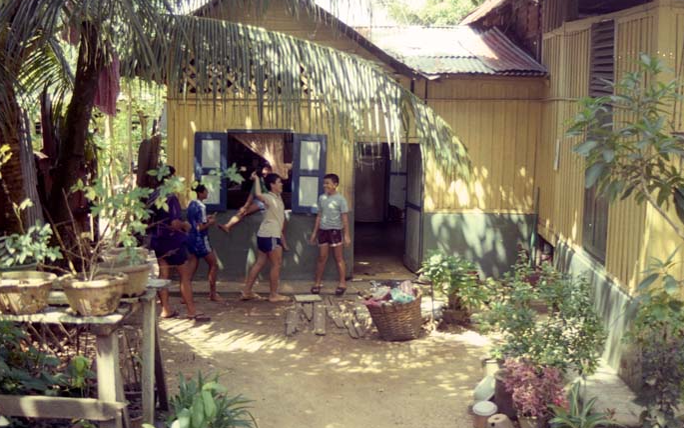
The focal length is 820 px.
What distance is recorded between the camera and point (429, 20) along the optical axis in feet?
88.2

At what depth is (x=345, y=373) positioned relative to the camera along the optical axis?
798cm

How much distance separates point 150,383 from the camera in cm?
553

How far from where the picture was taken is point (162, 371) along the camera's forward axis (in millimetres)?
6256

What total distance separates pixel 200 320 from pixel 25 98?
3.18m

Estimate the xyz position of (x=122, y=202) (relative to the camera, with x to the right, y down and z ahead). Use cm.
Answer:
(-141, -7, 526)

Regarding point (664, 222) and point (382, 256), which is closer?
point (664, 222)

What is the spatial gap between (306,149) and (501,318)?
5.29 m

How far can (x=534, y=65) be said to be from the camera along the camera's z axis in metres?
11.1

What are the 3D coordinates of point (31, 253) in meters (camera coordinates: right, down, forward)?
(-2.03, 0.26, 5.34)

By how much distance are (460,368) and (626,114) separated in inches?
114

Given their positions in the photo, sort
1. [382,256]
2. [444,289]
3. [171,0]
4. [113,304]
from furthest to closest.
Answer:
[382,256]
[444,289]
[171,0]
[113,304]

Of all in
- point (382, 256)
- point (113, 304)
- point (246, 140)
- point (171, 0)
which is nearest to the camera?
point (113, 304)

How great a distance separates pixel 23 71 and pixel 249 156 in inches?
182

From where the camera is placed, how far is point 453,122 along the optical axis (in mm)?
11308

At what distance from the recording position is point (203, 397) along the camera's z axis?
539cm

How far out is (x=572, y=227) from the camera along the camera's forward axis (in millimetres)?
9527

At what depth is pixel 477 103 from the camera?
11313mm

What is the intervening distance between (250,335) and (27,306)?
4470 mm

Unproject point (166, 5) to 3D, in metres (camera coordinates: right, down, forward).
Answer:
(-1.26, -1.49, 5.83)

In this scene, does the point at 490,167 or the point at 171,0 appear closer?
the point at 171,0

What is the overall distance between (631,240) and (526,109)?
447 centimetres

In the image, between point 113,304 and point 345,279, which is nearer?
point 113,304
